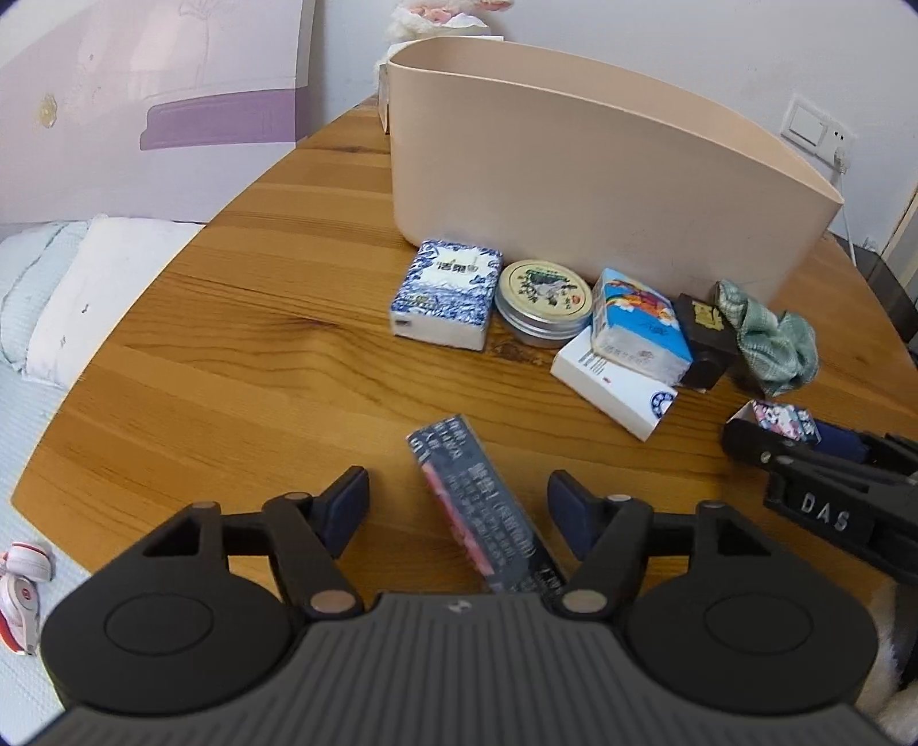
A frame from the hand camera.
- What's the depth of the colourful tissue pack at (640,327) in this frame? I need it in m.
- 0.187 m
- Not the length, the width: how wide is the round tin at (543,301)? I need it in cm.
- 5.1 cm
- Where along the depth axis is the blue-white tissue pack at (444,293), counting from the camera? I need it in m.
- 0.208 m
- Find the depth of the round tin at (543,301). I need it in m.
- 0.214 m
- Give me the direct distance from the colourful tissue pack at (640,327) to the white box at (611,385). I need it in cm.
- 3.1 cm
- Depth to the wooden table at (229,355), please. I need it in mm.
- 199 mm
